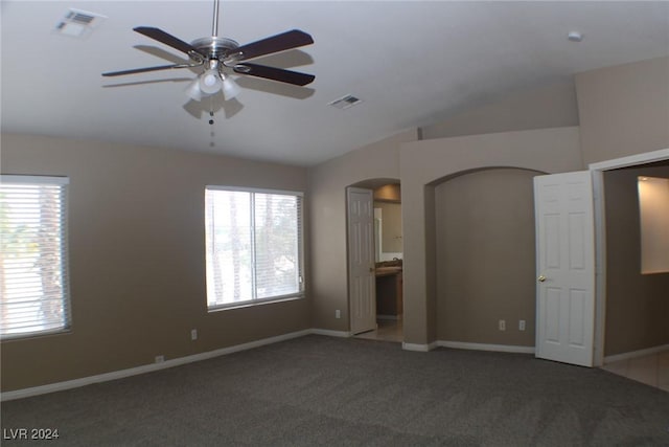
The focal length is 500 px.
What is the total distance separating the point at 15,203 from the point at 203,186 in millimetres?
2075

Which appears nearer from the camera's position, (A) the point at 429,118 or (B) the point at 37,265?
(B) the point at 37,265

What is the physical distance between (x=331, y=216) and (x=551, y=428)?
4.42m

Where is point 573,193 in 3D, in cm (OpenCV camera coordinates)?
(262, -33, 552)

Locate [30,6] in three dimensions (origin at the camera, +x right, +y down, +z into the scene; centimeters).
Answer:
(-186, -132, 307)

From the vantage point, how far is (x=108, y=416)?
14.1ft

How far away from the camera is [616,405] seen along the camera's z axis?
4.29 metres

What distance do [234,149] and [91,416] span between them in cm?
342

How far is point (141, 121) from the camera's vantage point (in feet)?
16.7

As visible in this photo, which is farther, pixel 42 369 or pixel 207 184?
pixel 207 184

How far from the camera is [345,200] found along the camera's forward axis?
24.3 feet

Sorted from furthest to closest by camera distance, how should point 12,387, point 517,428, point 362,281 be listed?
1. point 362,281
2. point 12,387
3. point 517,428

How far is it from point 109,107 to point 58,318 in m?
2.20

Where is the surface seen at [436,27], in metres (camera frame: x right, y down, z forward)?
(0.84, -1.62, 4.16)

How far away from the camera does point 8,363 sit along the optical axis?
15.5 feet

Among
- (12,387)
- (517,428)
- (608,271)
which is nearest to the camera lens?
(517,428)

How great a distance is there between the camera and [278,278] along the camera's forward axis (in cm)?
734

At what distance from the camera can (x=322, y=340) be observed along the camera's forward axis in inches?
281

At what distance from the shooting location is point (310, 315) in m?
7.75

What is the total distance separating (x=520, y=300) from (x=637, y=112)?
255cm

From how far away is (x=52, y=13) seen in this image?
3154 mm

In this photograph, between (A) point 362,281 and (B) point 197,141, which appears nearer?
(B) point 197,141

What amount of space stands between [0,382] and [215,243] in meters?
2.71
